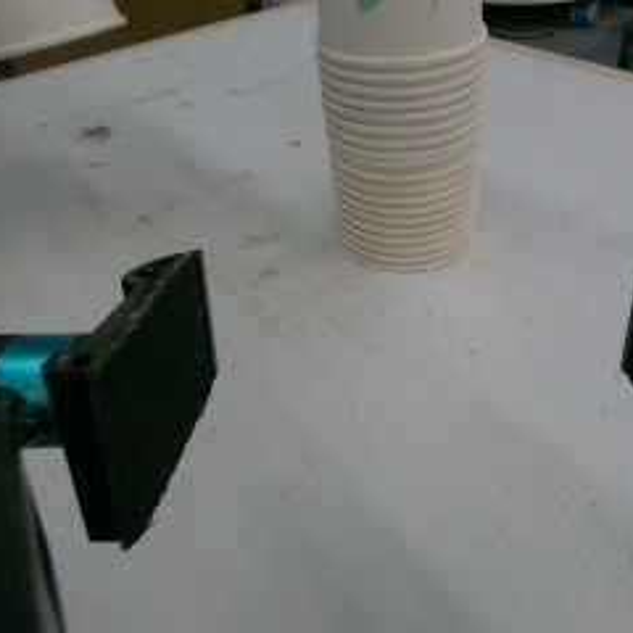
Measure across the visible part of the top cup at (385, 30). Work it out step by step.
True size ≈ 6.2 cm
Edge pixels: (320, 30), (478, 30)
Apparent size = 478 − 320 = 158 px
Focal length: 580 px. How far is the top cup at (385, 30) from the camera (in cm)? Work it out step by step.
Distance = focal length × true size ÷ apparent size = 580 × 6.2 ÷ 158 = 22.8 cm
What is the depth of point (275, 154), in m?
0.383
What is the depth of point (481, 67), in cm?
23.8
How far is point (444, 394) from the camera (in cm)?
22.1
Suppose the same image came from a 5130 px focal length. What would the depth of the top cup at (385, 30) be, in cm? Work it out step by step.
Distance = focal length × true size ÷ apparent size = 5130 × 6.2 ÷ 158 = 201.3 cm
